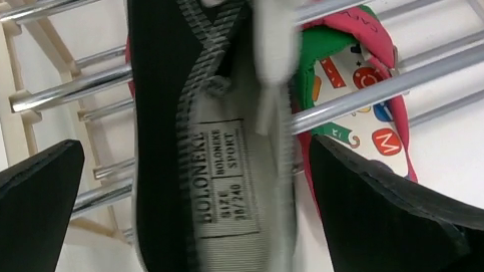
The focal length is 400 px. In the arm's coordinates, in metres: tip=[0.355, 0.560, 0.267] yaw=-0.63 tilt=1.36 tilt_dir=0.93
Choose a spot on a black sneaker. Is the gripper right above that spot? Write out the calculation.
Black sneaker: pixel (214, 41)
Going straight down, the gripper lands at: (195, 146)
Error right in the picture ≈ 0.007 m
Error up in the picture ≈ 0.025 m
Picture right, in the arm's axes = (cos(yaw), sin(yaw)) = (cos(-0.63), sin(-0.63)) = (0.808, -0.589)
Picture up, in the arm's axes = (-sin(yaw), cos(yaw)) = (0.589, 0.808)
Move = error right × picture right + error up × picture up = 0.007 × (0.808, -0.589) + 0.025 × (0.589, 0.808) = (0.020, 0.016) m
New position = tip + move = (0.355, 0.560) + (0.020, 0.016) = (0.375, 0.576) m
Length of the move = √(0.020² + 0.016²) = 0.026 m
Lined up (within 0.02 m)? 0.026 ≥ 0.02, so no
